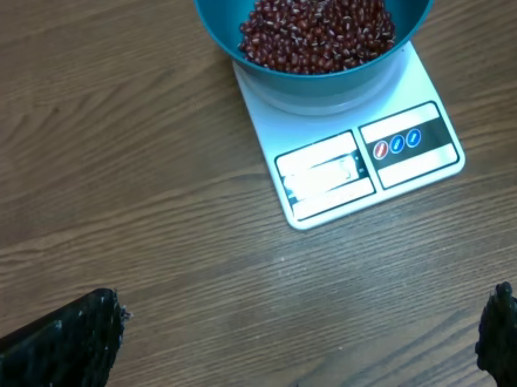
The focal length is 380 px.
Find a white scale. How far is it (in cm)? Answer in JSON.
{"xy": [359, 154], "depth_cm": 30.8}
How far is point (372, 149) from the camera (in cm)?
30.9
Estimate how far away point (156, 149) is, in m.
0.34
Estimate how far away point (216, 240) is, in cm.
31.5
